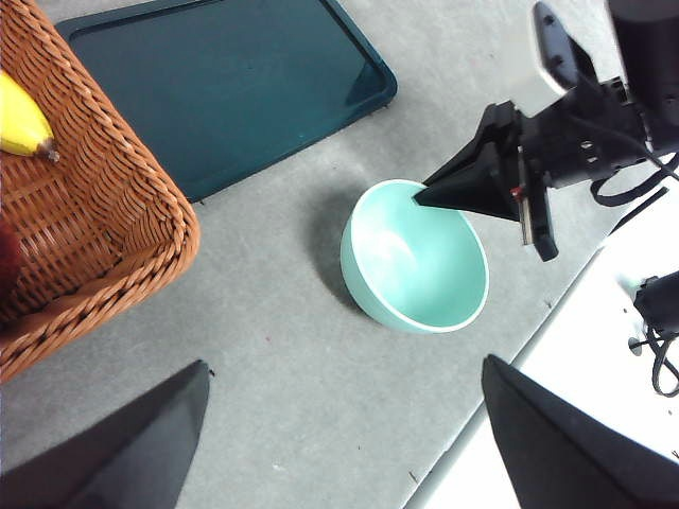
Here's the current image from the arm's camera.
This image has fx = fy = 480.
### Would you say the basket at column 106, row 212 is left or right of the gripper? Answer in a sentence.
In the photo, the basket at column 106, row 212 is found to the left of the gripper.

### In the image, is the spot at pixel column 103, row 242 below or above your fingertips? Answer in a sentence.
The spot at pixel column 103, row 242 appears above the fingertips in the image.

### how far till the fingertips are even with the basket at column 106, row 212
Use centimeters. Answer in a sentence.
Projected onto the approach axis, the distance from the fingertips to the basket at column 106, row 212 comes to 18.6 centimeters.

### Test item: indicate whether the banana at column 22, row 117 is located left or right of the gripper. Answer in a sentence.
The lateral correction needed for the banana at column 22, row 117 is to the left.

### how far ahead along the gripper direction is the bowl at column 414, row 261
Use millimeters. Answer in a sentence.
The remaining forward travel before the fingers are even with the bowl at column 414, row 261 is 276 millimeters.

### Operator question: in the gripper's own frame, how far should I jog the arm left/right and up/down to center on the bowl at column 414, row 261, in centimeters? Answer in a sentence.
In the end effector's frame, pointing the fingers straight at the bowl at column 414, row 261 calls for a shift of 5.6 centimeters to the right and 7.7 centimeters down.

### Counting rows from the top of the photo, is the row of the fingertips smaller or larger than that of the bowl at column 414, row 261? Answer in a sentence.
The row number is larger for the fingertips.

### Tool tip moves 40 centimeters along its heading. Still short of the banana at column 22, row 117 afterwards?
No.

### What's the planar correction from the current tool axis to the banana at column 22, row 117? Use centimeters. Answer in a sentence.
Aligning the claw with the banana at column 22, row 117 in the tool frame takes 18.3 centimeters to the left and 4.9 centimeters up.

